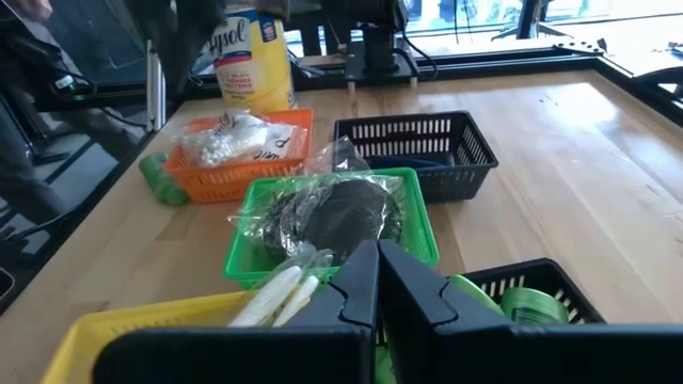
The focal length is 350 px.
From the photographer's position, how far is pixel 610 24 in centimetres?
315.8

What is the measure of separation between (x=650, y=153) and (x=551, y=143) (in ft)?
0.344

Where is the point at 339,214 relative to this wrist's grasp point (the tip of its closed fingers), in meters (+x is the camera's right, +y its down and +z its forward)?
(-0.017, 0.000, 0.172)

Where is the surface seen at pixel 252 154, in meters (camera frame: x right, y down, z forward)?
(-0.100, -0.040, 0.363)

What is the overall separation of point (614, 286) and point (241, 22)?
1.535 ft

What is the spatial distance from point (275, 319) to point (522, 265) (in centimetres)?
16.4

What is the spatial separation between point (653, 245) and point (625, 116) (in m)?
0.252

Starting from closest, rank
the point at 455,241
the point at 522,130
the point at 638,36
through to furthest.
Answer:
the point at 455,241
the point at 522,130
the point at 638,36

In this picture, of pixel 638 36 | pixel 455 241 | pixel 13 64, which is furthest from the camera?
pixel 638 36

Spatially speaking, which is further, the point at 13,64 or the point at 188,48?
the point at 13,64

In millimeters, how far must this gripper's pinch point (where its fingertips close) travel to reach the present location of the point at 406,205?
199

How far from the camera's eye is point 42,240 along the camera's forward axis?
35.7cm

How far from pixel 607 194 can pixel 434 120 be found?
19.4 cm

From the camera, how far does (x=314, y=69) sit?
2.055 ft

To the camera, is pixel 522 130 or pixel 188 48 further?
pixel 522 130

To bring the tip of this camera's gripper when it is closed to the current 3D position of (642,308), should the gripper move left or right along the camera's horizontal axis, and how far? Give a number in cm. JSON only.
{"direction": "right", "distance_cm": 21.0}

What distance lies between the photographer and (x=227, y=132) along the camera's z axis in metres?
0.365

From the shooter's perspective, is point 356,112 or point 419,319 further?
point 356,112

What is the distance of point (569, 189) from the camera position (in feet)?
1.194

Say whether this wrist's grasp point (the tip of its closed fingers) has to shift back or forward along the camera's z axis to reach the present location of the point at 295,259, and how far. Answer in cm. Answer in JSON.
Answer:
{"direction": "forward", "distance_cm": 9.9}

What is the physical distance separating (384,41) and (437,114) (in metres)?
0.250

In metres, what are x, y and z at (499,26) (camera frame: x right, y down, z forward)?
(1.386, -1.516, 3.126)

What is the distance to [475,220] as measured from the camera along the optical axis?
0.341 m

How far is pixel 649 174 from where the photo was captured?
37.1 centimetres

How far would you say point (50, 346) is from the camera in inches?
10.68

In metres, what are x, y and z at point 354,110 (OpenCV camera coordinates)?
(0.011, -0.129, 0.546)

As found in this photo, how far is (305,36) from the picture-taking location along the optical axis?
1.017 meters
